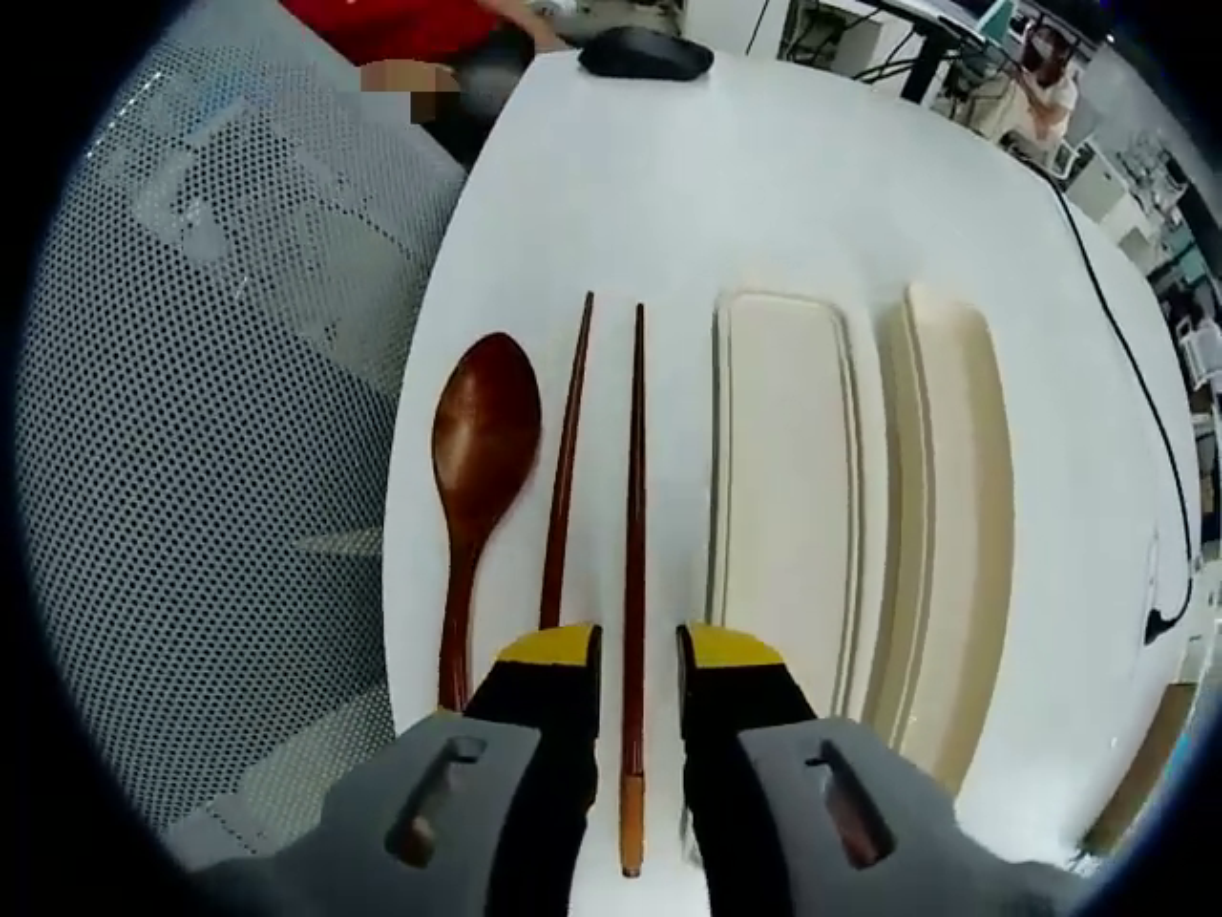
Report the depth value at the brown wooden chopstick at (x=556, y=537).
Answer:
The depth is 13.1 centimetres.
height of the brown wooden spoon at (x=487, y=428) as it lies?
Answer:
Its top is 1.7 centimetres up.
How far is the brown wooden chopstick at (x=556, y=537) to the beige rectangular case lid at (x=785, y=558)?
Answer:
7.8 centimetres
